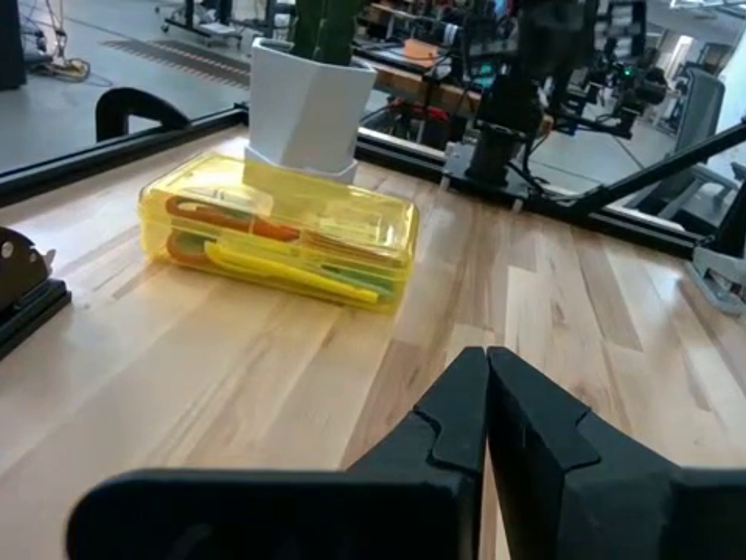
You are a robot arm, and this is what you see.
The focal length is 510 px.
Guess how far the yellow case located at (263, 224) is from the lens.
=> 37.2 centimeters from the camera.
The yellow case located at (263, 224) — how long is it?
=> I'd guess 19.9 centimeters.
